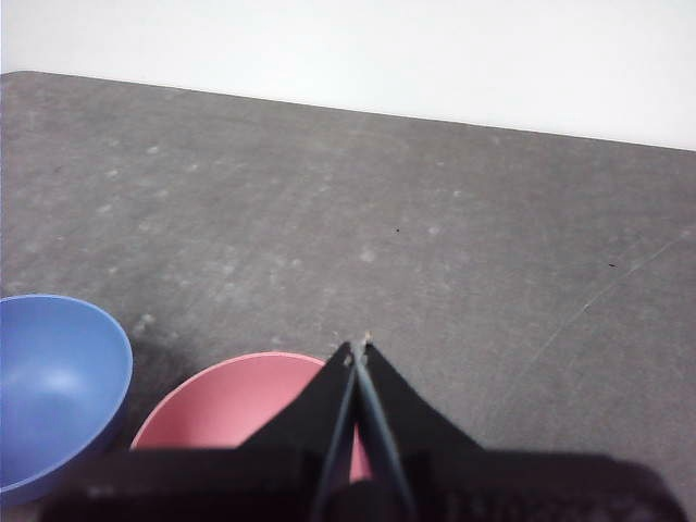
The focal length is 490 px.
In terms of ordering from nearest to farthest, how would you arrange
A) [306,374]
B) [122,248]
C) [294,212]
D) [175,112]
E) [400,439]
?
[400,439] → [306,374] → [122,248] → [294,212] → [175,112]

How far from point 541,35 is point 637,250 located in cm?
32.3

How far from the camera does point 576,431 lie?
371mm

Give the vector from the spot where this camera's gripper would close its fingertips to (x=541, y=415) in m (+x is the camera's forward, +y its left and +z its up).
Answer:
(0.247, -0.143, -0.095)

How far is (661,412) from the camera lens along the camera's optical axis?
1.256 ft

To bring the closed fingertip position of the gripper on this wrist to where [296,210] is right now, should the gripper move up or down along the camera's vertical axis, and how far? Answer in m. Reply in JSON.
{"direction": "up", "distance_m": 0.084}

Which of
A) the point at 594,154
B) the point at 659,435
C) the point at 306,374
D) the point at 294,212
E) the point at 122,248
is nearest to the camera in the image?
the point at 306,374

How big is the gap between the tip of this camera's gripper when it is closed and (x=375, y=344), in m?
0.304

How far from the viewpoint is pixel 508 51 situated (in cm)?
68.1

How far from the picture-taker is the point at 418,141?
710mm

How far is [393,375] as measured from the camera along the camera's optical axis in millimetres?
107

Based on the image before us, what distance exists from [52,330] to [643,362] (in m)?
0.477

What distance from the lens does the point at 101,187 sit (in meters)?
0.611

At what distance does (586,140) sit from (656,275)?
0.289 m

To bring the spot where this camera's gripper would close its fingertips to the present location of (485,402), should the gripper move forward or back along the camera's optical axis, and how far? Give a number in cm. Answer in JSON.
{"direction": "forward", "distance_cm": 25.6}

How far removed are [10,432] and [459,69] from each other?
670mm

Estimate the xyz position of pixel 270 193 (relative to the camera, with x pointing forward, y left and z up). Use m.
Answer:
(0.608, 0.107, 0.083)

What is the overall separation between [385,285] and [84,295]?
29.1 cm

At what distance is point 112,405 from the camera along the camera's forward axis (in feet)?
1.178

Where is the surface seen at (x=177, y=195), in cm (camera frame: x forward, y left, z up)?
(60.1, 21.9, 7.9)

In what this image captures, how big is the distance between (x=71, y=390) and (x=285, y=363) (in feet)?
0.593

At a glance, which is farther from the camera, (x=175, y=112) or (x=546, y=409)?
(x=175, y=112)

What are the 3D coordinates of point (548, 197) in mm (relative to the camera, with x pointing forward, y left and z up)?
(604, -235, 76)

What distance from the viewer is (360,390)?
0.111 metres

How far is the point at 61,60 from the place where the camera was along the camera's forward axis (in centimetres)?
86.8
